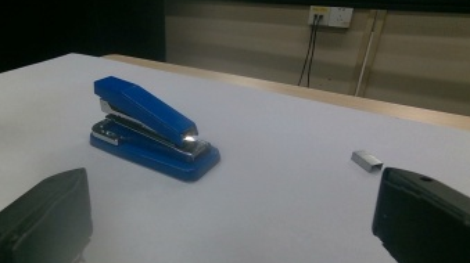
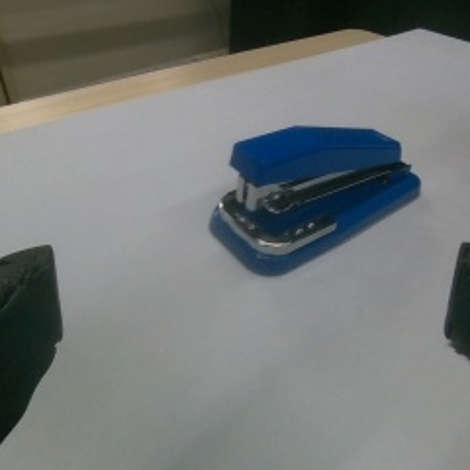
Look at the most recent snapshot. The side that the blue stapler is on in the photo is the right.
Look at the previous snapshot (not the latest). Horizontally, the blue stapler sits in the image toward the left.
